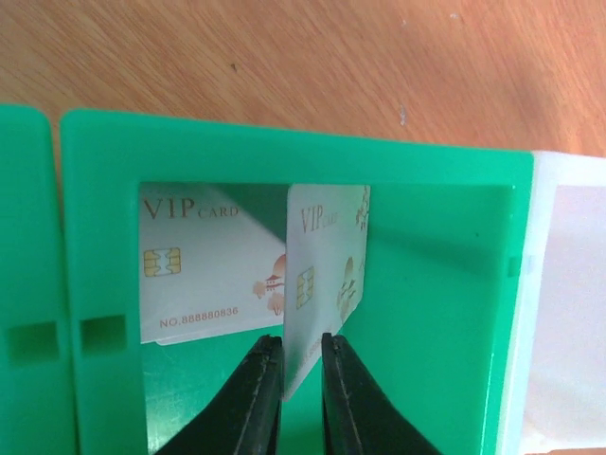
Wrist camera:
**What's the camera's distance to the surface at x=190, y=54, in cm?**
13 cm

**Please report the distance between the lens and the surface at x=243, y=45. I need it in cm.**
14 cm

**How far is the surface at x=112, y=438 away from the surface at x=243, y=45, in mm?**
132 mm

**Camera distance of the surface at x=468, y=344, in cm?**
12 cm

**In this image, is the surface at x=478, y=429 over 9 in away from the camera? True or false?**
false

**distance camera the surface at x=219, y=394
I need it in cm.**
6 cm

